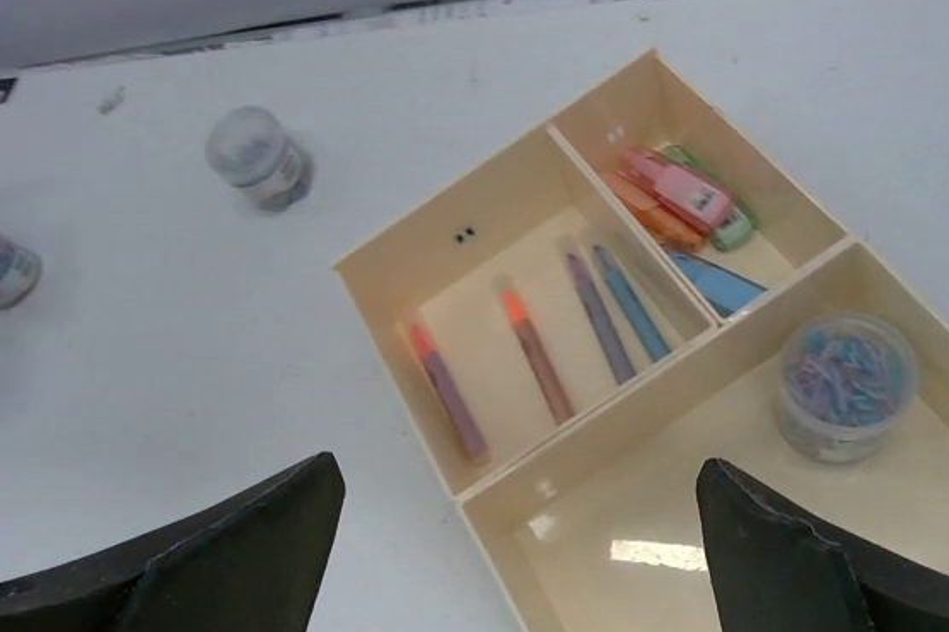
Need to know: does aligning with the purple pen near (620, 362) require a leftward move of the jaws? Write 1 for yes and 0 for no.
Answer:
0
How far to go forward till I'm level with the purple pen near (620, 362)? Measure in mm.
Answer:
174 mm
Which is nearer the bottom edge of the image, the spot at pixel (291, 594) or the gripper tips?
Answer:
The spot at pixel (291, 594)
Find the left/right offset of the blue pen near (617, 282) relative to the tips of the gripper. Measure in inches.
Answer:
1.8 in to the right
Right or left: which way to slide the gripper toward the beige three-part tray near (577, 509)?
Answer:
Right
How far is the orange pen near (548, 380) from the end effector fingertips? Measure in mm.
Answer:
239 mm
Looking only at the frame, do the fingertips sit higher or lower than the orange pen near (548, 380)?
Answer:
Lower
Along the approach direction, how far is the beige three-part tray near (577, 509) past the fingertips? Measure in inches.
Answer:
4.0 in
